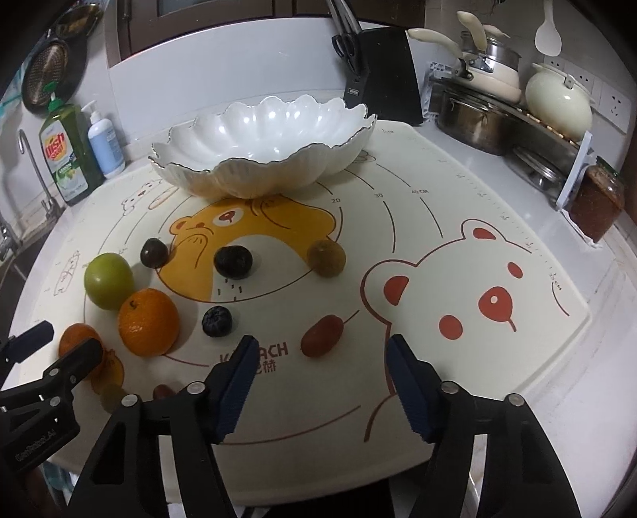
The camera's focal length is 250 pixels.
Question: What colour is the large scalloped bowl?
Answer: White

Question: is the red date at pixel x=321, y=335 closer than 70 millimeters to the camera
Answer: No.

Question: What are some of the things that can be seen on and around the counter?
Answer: There is a scalloped bowl, a green fruit, oranges, small dark and brown fruits, a mat with cartoon bears, soap bottles, a knife block, and pots.

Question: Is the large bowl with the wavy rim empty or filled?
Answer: The bowl is empty.

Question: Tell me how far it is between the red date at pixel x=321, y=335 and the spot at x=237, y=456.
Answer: ~91 millimeters

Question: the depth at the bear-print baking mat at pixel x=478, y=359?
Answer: 137 millimeters, roughly.

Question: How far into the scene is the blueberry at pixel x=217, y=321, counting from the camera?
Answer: 143 millimeters from the camera.

